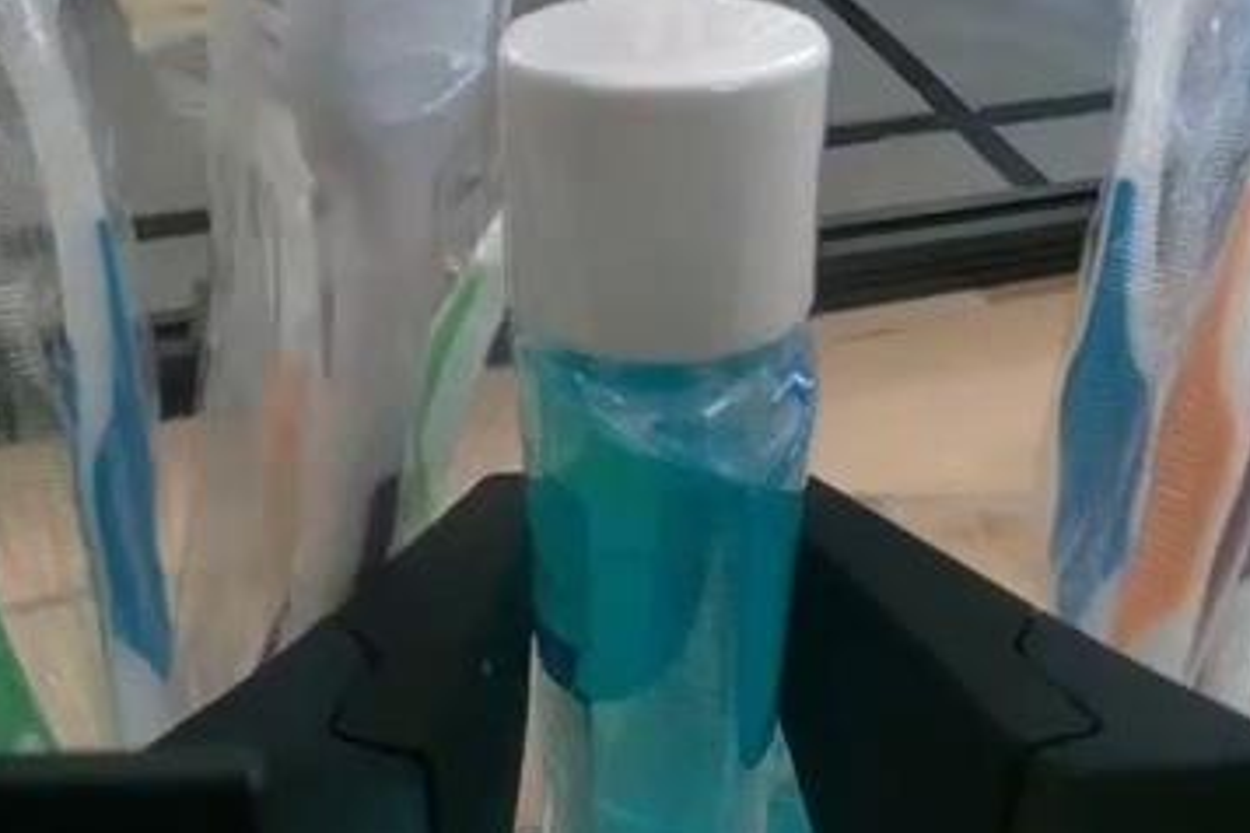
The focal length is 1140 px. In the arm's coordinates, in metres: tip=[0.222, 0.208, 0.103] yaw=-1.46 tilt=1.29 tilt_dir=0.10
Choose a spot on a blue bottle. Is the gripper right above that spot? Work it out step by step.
Blue bottle: at (656, 519)
Spot straight below the gripper: (654, 516)
Error right in the image ≈ -0.004 m
Error up in the image ≈ -0.023 m
Image right, in the arm's axes = (cos(yaw), sin(yaw)) = (cos(-1.46), sin(-1.46)) = (0.111, -0.994)
Image up, in the arm's axes = (-sin(yaw), cos(yaw)) = (0.994, 0.111)
Move = error right × image right + error up × image up = -0.004 × (0.111, -0.994) + (-0.023) × (0.994, 0.111) = (-0.023, 0.001) m
Goal = tip + move = (0.222, 0.208) + (-0.023, 0.001) = (0.199, 0.209) m
Length of the move = √((-0.023)² + 0.001²) = 0.023 m
Lined up (within 0.02 m)? 0.023 ≥ 0.02, so no
